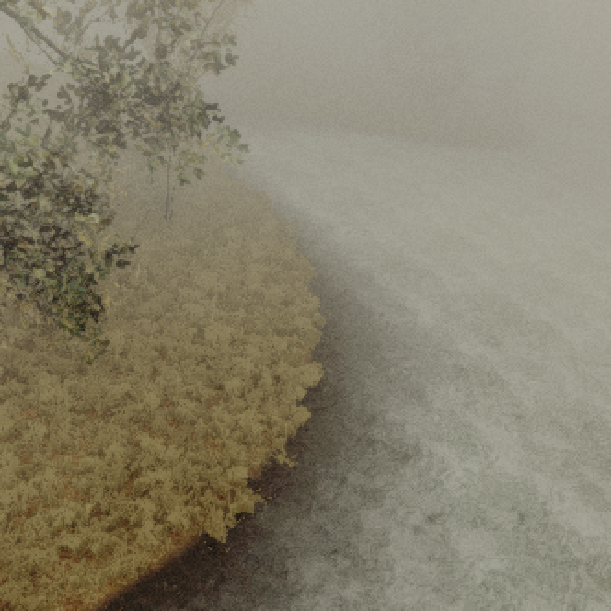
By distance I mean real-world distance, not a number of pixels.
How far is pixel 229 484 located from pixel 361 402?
495 cm

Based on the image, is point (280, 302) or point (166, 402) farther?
point (280, 302)

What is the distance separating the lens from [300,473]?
12240mm

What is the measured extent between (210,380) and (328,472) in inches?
153

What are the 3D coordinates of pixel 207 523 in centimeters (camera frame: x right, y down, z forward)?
(-177, 395, 1020)

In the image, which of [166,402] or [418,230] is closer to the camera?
[166,402]

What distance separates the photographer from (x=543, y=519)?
12332 millimetres

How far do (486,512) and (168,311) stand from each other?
1019cm

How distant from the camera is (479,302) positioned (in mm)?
22170

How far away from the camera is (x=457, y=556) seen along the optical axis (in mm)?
10960

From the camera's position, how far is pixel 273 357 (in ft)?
50.7

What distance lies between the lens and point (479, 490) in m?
12.8

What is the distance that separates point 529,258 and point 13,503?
79.6 ft

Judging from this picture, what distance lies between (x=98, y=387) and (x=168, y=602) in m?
5.56

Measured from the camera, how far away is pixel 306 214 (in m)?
27.0

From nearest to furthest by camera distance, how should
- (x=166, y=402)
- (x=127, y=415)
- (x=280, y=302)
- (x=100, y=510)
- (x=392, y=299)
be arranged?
1. (x=100, y=510)
2. (x=127, y=415)
3. (x=166, y=402)
4. (x=280, y=302)
5. (x=392, y=299)

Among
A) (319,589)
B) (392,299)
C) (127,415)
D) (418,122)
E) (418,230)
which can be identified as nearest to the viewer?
(319,589)

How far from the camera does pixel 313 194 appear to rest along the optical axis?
1177 inches

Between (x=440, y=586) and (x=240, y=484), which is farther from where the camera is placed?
(x=240, y=484)

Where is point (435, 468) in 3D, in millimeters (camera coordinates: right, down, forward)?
(3063, 3840, 13240)
